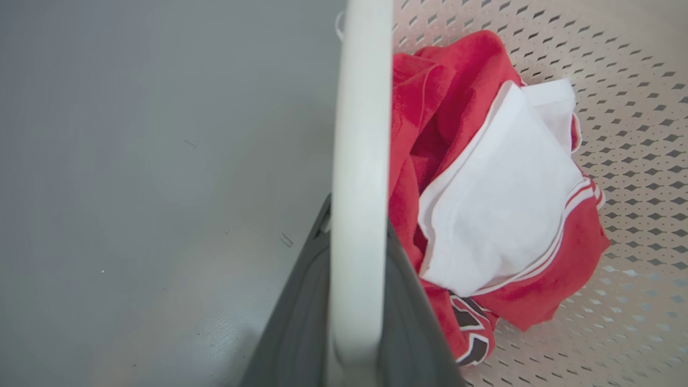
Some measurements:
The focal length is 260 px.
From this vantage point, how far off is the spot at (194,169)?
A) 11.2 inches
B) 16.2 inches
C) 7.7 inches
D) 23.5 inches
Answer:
C
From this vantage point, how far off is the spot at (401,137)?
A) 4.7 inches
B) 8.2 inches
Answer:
A
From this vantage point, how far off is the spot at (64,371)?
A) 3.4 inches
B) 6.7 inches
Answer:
B
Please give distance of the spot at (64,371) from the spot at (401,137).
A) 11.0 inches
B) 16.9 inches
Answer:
A
